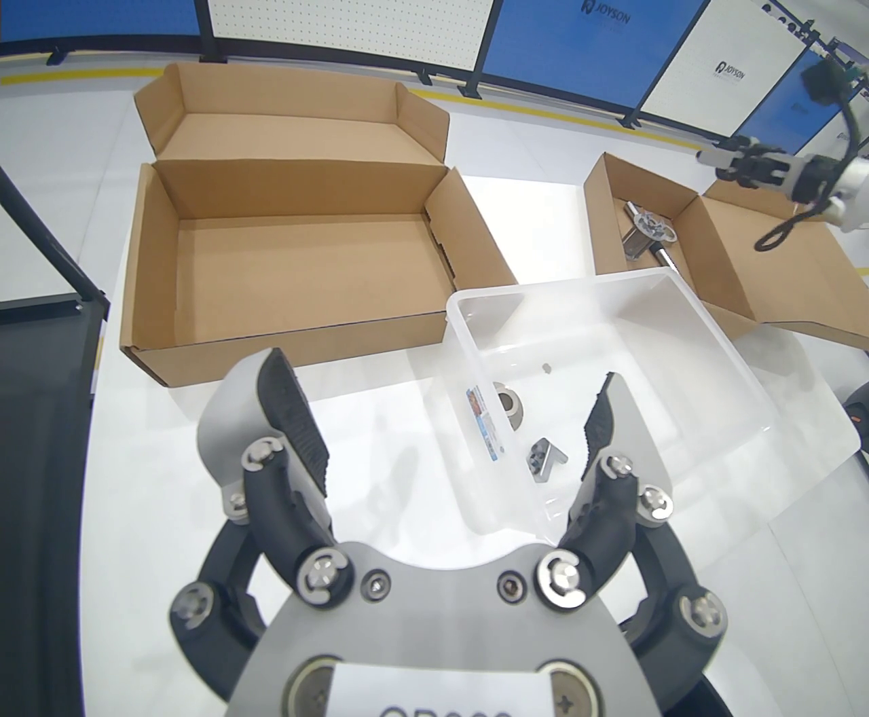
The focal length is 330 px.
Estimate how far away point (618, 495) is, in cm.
7.3
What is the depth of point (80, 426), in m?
0.356
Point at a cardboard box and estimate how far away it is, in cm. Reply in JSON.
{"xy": [303, 215], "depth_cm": 38.8}
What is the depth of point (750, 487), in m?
0.356
